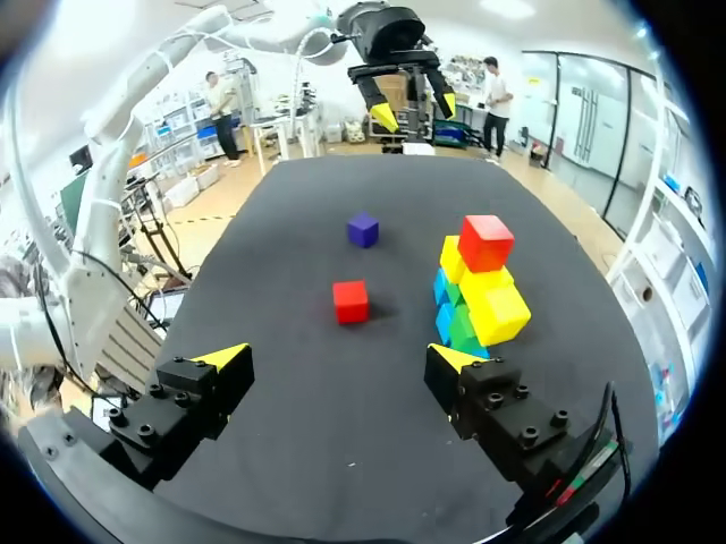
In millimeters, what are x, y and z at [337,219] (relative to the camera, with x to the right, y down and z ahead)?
(-17, -71, 379)

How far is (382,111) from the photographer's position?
9.60 inches

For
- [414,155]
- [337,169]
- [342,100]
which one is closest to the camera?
[337,169]

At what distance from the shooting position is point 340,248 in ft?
1.06

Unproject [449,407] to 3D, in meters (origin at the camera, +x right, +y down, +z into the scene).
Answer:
(0.039, 0.055, 0.073)

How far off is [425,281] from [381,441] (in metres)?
0.18

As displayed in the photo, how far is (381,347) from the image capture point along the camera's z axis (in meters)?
0.21

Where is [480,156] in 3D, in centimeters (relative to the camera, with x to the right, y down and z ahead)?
(208.1, -168.5, 308.4)

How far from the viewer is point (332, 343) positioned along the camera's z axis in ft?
0.71

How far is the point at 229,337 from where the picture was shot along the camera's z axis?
8.85 inches

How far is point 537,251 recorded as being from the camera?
0.29 m

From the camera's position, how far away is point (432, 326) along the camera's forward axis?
223mm

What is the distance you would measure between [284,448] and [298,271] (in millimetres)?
204

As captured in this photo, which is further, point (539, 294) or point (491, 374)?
point (539, 294)

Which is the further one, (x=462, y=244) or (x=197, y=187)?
(x=197, y=187)

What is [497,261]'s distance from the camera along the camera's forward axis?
14.7 centimetres

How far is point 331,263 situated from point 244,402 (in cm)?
19.3

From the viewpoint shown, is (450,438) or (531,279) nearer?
(450,438)

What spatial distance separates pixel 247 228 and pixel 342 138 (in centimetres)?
391.3

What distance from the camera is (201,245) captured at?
1.72 metres

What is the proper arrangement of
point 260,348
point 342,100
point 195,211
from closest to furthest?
point 260,348 → point 195,211 → point 342,100

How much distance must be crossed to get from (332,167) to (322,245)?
318 millimetres

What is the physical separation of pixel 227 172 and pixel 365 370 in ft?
11.96
